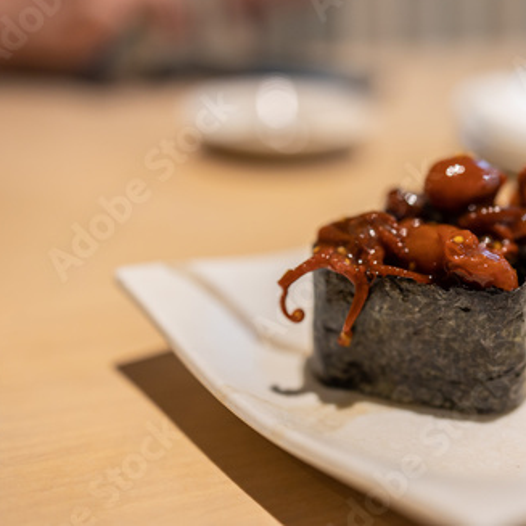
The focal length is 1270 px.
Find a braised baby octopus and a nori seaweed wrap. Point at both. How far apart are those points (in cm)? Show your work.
Braised baby octopus: pixel (398, 258), depth ≈ 31.7 cm
Nori seaweed wrap: pixel (427, 343), depth ≈ 31.8 cm
Difference in the image plane ≈ 2.3 cm
Depth difference = 31.8 − 31.7 = 0.1 cm
Distance = √(difference in the image plane² + depth difference²) = √(2.3² + 0.1²) = 2.3 cm
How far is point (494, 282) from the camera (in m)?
0.31
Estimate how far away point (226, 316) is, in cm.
36.0
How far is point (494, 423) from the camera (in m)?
0.32
